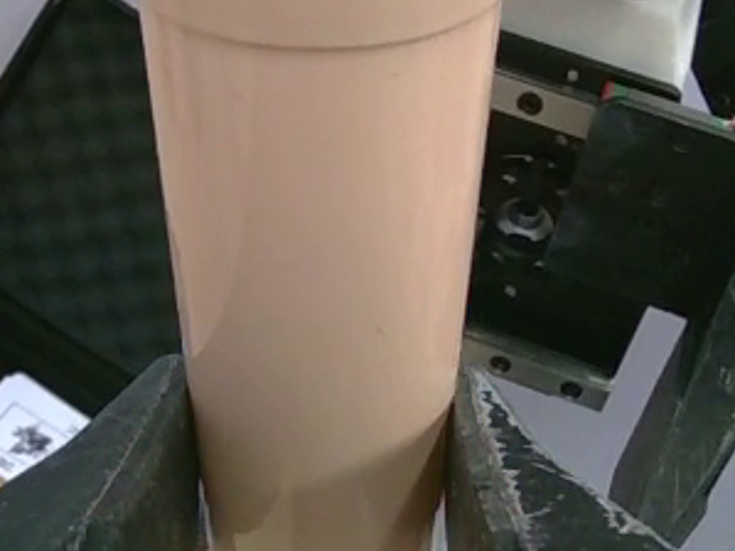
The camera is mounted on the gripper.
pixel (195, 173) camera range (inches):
4
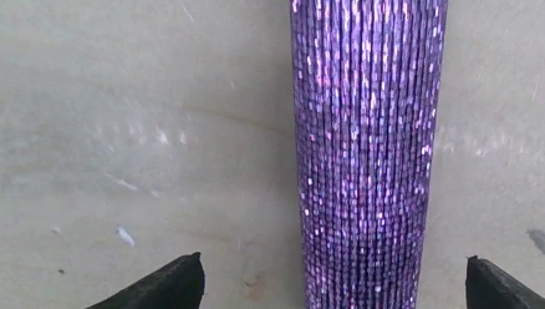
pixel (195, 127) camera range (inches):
7
